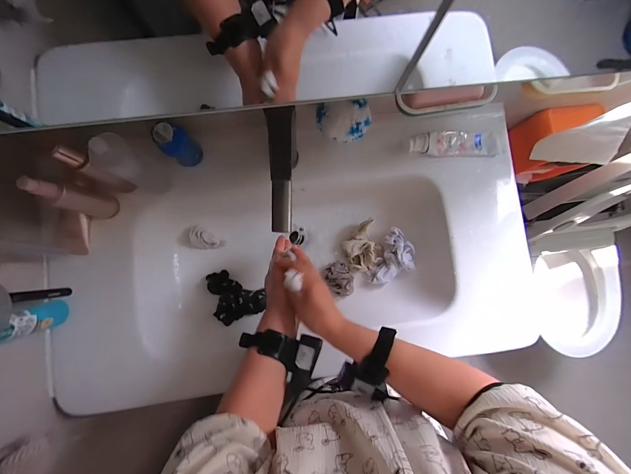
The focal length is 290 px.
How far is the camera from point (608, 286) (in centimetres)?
102.1

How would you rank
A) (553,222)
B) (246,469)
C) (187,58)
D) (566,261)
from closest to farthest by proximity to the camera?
(246,469) → (187,58) → (553,222) → (566,261)

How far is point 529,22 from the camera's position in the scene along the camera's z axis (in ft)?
5.743

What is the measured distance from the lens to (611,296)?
1013mm

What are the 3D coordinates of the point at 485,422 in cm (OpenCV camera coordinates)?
(16.4, 17.9, 27.7)

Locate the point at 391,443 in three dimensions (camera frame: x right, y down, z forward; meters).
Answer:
(0.076, 0.208, 0.290)

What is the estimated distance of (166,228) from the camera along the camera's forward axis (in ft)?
1.884

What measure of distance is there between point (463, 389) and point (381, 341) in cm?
10.6

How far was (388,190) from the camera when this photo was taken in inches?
24.34

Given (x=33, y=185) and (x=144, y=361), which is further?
(x=144, y=361)

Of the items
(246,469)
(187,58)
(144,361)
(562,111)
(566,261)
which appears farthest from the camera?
(566,261)

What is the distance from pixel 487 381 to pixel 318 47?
2.086ft

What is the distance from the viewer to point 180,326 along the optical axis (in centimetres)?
55.4

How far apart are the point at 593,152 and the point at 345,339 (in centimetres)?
64.3

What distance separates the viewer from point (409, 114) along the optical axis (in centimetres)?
39.5

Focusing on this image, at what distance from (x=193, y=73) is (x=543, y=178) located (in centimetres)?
98.4

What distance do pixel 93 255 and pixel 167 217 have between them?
13.9 centimetres

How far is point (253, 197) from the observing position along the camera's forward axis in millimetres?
641

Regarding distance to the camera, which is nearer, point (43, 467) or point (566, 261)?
point (43, 467)

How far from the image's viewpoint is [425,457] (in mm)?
266

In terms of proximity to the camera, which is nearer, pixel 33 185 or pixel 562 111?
pixel 33 185

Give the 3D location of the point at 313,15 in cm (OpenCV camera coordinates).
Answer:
(-0.3, -33.6, 43.6)

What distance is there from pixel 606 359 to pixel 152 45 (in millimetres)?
2086
